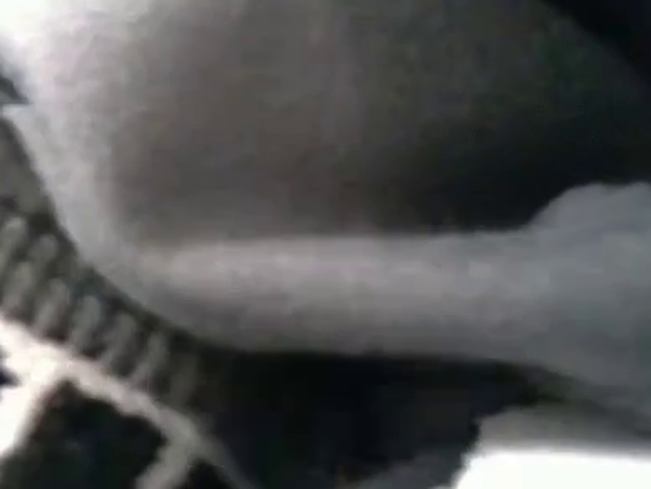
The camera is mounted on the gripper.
Q: From the camera, how far is pixel column 573, row 126? Tell me briefly.
A: Maybe 8.0 cm.
Q: Estimate depth: pixel column 52, row 84. Tell me briefly.
A: That's 6.8 cm.
Q: How much distance separates the camera from pixel column 12, row 82? Tell me briefly.
A: I'd estimate 7.1 cm.
